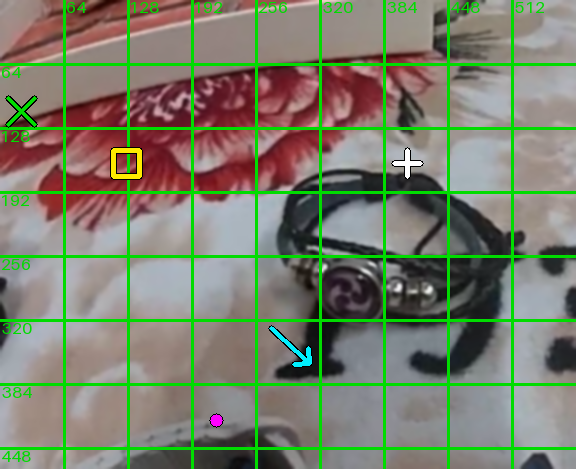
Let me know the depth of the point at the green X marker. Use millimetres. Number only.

303

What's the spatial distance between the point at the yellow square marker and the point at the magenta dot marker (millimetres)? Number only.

147

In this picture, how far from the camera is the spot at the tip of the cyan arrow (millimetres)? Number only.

152

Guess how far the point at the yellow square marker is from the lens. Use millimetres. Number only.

250

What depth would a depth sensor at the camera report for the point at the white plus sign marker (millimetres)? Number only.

215

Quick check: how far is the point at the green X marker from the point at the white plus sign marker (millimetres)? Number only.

232

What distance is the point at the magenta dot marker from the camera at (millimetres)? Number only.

142

